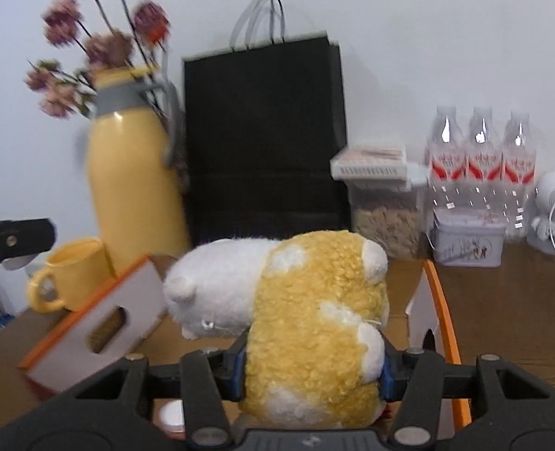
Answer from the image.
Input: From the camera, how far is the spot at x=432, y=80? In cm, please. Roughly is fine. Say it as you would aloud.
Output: Forty-nine centimetres.
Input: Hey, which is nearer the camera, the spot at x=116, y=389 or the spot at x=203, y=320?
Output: The spot at x=116, y=389.
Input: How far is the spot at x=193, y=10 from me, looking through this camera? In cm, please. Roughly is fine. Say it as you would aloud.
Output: Fifty-eight centimetres.
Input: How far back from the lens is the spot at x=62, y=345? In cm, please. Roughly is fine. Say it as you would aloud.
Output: Twenty-six centimetres.
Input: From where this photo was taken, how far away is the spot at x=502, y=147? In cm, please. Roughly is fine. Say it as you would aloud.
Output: Forty-six centimetres.
